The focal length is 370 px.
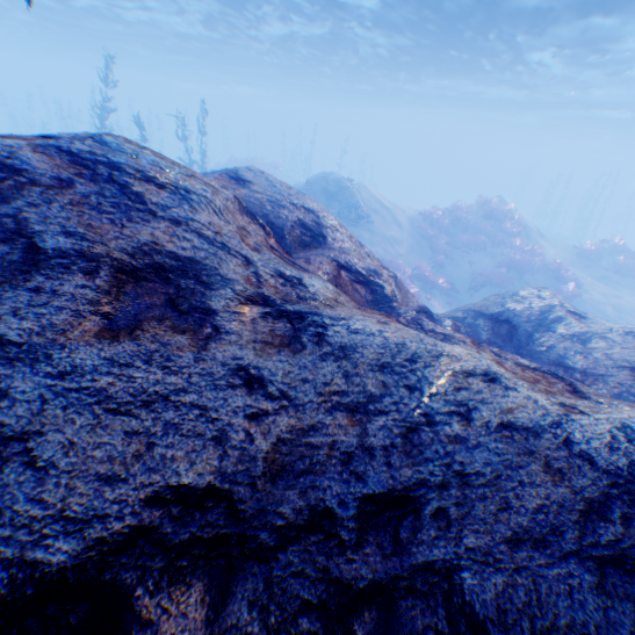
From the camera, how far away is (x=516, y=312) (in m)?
7.52

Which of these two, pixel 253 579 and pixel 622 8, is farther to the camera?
pixel 622 8

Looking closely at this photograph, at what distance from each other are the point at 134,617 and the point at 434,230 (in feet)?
71.8

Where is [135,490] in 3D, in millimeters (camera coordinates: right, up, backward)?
(-928, -887, -1961)

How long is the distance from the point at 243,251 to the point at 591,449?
2.99 meters

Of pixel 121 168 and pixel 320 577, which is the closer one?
pixel 320 577

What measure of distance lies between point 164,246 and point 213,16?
93.6 feet

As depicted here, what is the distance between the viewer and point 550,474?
89.4 inches

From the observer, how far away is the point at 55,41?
40.0 metres

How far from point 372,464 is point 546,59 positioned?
29.1 meters

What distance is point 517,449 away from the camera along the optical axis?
94.6 inches

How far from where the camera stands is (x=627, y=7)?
47.0ft

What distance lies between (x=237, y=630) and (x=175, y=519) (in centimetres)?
64

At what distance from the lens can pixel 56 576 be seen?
1.71 m

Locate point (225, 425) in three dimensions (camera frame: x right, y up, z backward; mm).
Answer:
(-547, -652, -2281)

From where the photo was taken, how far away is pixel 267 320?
2870 millimetres

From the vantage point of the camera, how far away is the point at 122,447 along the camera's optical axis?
2.04m

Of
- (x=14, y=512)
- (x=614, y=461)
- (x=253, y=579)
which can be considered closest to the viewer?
(x=14, y=512)

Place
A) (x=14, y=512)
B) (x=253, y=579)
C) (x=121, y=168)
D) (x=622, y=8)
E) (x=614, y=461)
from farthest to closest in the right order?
(x=622, y=8), (x=121, y=168), (x=614, y=461), (x=253, y=579), (x=14, y=512)

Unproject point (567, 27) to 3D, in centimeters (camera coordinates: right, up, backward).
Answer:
(1190, 1380, -1701)

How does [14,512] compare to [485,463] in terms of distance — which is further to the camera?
[485,463]

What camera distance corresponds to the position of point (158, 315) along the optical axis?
2.58 m

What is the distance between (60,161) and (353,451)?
124 inches
